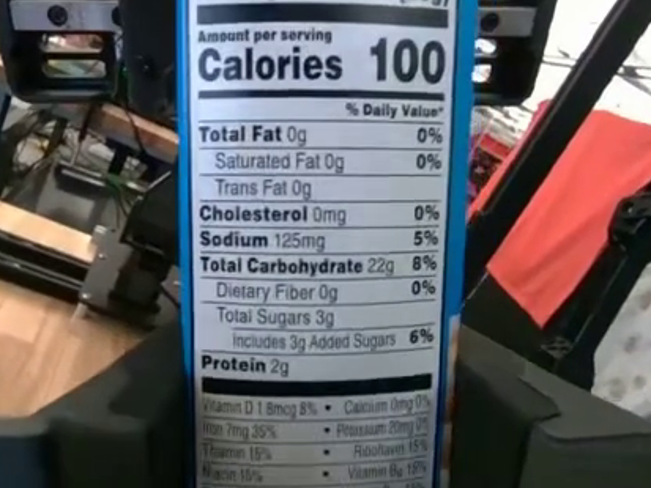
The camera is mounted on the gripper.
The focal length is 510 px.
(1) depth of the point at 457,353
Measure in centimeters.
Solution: 8.2
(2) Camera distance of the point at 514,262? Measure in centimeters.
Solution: 327.2
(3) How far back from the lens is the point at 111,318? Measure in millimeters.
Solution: 583
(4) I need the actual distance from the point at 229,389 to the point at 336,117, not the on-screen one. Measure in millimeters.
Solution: 43
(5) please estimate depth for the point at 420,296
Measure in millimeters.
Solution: 79
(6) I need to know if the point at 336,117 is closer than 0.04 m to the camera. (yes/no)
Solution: no
